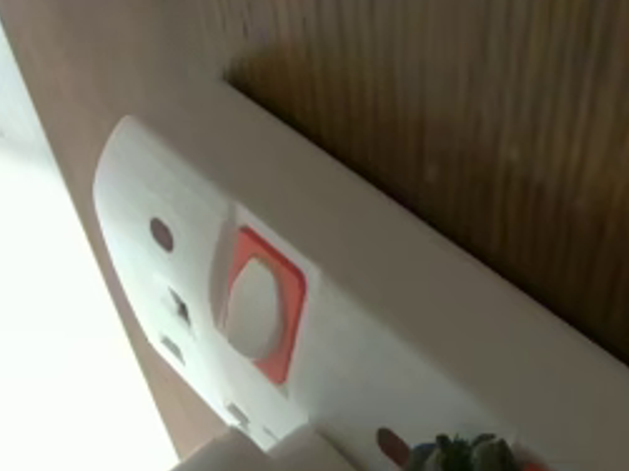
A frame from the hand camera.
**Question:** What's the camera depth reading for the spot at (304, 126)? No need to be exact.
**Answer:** ~5 inches

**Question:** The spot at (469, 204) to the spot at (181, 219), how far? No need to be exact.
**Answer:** ~2 inches

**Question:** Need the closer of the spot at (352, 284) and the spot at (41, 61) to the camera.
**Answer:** the spot at (352, 284)

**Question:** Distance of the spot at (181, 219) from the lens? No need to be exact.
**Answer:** ~5 inches

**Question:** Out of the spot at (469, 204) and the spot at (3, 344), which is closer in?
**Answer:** the spot at (469, 204)

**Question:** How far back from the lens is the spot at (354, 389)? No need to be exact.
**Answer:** ~4 inches

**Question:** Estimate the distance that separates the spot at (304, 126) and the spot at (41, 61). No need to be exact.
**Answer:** ~5 inches

